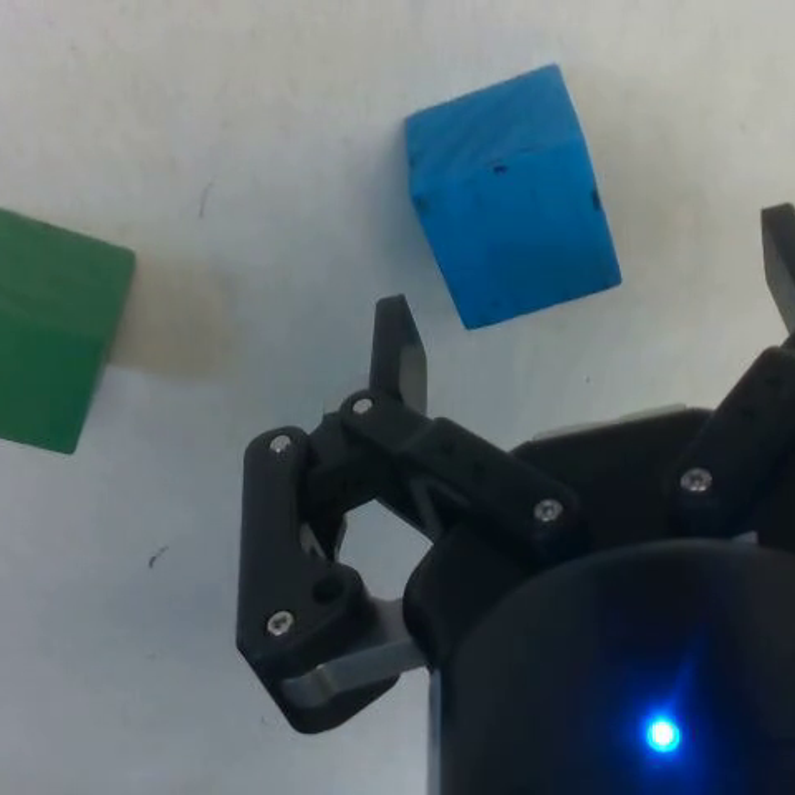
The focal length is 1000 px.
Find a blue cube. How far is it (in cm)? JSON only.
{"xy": [510, 194], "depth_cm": 27.3}
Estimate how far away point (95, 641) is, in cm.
46.2
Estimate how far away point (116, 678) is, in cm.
48.0
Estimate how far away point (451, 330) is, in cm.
36.1
